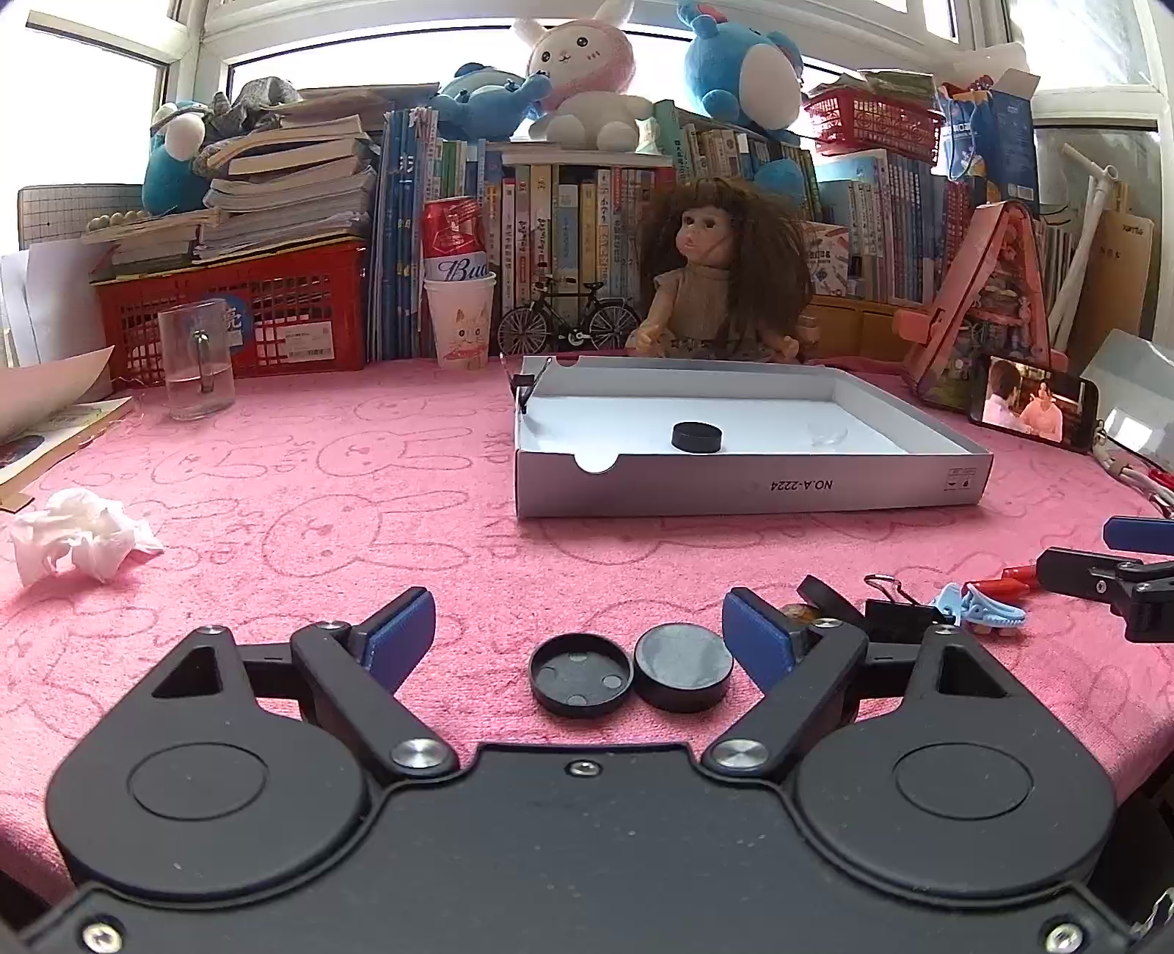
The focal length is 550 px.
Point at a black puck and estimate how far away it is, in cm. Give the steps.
Position in the image: (695, 438)
Edges: (671, 438), (721, 438)
Span in pixels = 721 − 671 = 50 px
Physical span ≈ 3.3 cm
Depth = focal length × physical span ÷ span in pixels = 550 × 3.3 ÷ 50 = 36.3 cm
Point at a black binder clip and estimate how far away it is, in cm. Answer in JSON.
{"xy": [899, 616], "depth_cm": 16.8}
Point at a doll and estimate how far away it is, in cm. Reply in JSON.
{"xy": [723, 271], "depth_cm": 54.6}
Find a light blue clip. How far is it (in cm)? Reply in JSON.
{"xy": [980, 607], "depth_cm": 18.1}
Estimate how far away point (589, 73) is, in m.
0.593
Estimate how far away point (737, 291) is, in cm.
54.2
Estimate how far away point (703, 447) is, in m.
0.355
